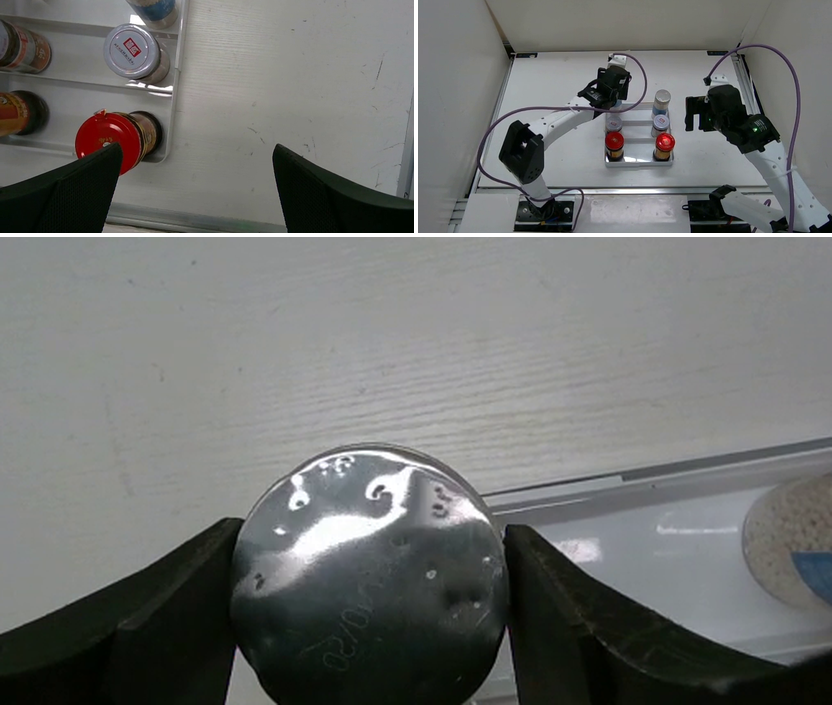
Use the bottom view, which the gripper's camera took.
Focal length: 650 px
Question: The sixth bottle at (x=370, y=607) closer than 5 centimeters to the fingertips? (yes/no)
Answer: yes

